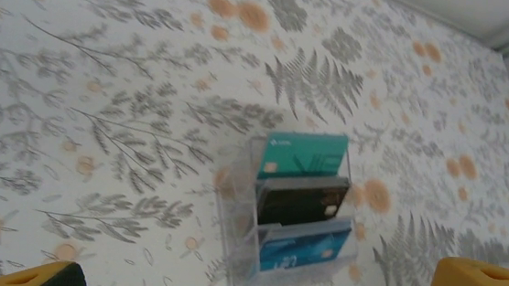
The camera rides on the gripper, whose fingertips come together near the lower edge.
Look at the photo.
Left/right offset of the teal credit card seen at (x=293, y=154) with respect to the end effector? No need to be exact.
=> 3 cm to the right.
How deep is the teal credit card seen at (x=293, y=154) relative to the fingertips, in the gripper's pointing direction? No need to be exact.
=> Roughly 19 cm.
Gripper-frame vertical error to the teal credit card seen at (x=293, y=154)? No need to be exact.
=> 6 cm down.
